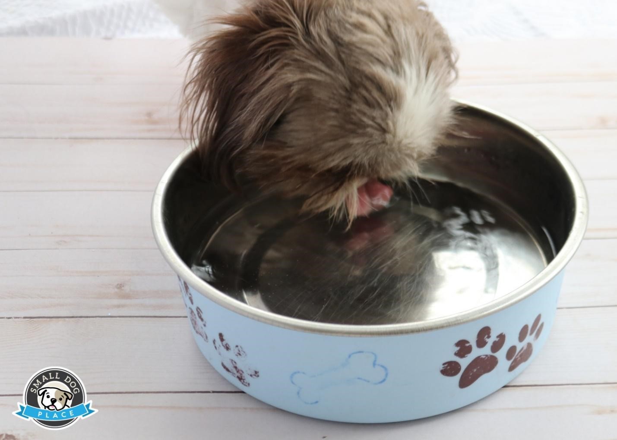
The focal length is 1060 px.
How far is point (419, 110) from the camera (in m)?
0.49
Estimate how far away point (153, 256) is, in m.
0.60
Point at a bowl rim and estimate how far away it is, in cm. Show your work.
Location: (395, 327)
Edge pixels: (182, 278), (583, 234)
Apparent size = sqrt((583 - 182)**2 + (278 - 234)**2) = 403 px
True size ~ 17.7 cm
Distance = focal length * true size / apparent size = 1060 * 17.7 / 403 = 46.6 cm
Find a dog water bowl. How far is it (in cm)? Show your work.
Location: (381, 278)
Edge pixels: (189, 312), (578, 244)
Apparent size = sqrt((578 - 189)**2 + (312 - 244)**2) = 395 px
True size ~ 20.5 cm
Distance = focal length * true size / apparent size = 1060 * 20.5 / 395 = 55.0 cm
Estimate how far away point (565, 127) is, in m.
0.71
